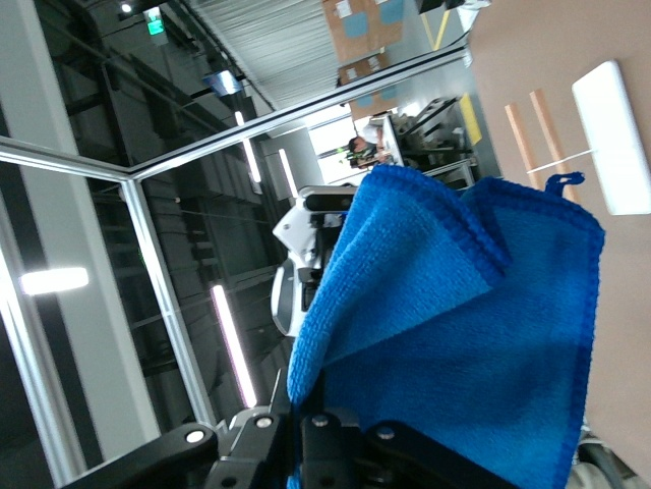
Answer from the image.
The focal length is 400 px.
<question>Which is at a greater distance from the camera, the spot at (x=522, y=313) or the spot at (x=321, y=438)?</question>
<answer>the spot at (x=522, y=313)</answer>
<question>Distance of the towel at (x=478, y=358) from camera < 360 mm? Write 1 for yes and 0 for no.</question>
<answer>1</answer>
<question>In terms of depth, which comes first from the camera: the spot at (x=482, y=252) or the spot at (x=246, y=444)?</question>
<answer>the spot at (x=246, y=444)</answer>
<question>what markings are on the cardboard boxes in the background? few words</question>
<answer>blue patches and white labels</answer>
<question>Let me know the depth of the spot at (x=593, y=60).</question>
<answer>637 mm</answer>
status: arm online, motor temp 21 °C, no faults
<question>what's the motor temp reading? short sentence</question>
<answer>The motor temp is 21 °C.</answer>
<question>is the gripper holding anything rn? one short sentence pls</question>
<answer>The gripper is holding a blue towel.</answer>
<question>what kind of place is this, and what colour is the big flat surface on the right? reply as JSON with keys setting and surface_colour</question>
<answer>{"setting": "indoor workshop or lab", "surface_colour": "light brown"}</answer>
